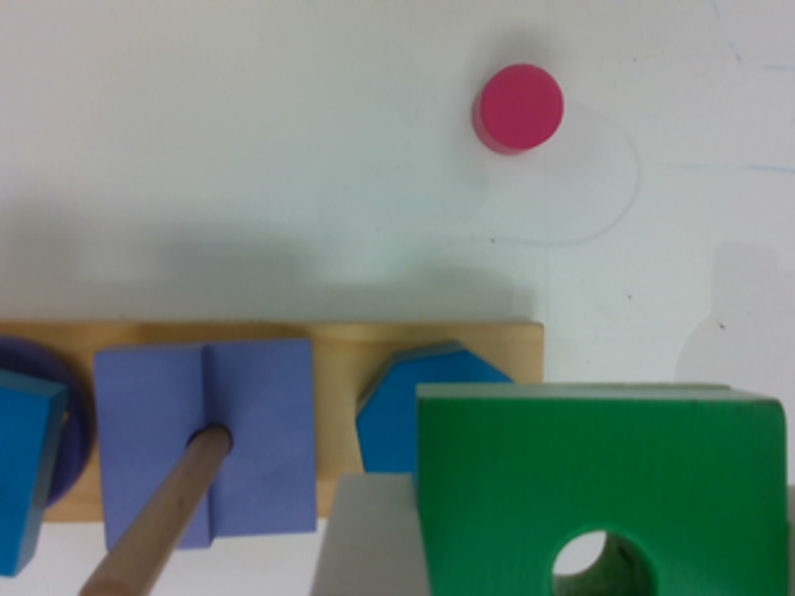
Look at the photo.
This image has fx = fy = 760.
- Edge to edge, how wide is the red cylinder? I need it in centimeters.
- 3.8 centimeters.
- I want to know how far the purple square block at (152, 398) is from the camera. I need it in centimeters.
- 29.0 centimeters.
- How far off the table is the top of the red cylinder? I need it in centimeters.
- 2.7 centimeters.
